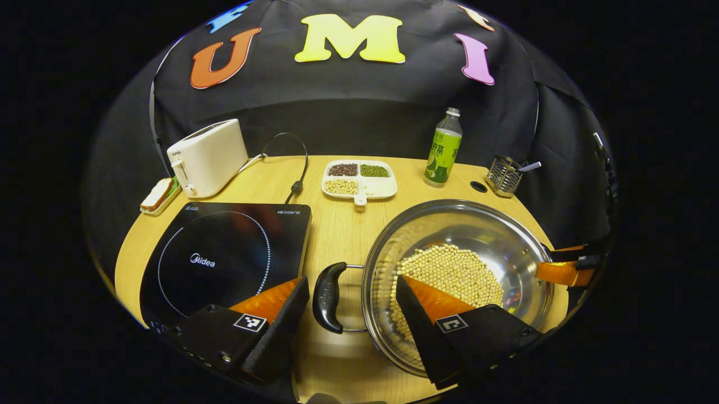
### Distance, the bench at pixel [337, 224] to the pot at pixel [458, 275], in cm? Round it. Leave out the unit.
20

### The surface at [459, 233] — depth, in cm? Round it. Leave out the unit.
24

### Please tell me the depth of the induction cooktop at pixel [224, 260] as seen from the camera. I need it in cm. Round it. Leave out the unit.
16

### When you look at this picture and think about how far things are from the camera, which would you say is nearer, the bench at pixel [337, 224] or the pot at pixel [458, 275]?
pot

